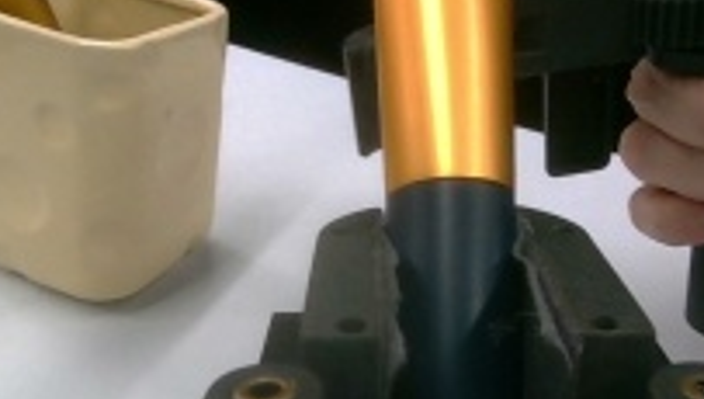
measured depth of the brush at x=438, y=32 (m)	0.086
dist the brush at x=438, y=32 to the cream cup at x=95, y=137 (m)	0.198
the point at x=473, y=78 to the point at x=632, y=366 straight line (m)	0.036
the point at x=355, y=296 distance from lens (m)	0.075
the cream cup at x=95, y=137 camera distance (m)	0.258
